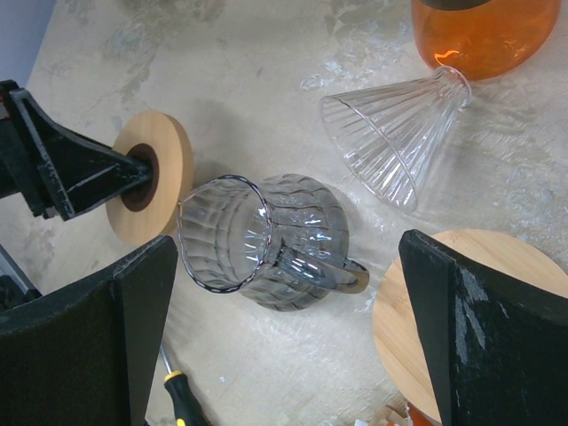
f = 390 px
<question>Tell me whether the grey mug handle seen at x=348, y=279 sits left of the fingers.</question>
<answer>No</answer>
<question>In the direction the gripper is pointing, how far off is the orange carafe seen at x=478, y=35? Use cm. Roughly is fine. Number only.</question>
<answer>16</answer>
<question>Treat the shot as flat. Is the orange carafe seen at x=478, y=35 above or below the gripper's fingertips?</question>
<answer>Above</answer>
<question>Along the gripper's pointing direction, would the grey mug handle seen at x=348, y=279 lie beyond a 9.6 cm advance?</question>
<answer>No</answer>
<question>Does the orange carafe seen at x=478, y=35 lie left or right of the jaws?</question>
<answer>right</answer>
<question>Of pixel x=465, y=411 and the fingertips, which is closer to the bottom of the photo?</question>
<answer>Pixel x=465, y=411</answer>
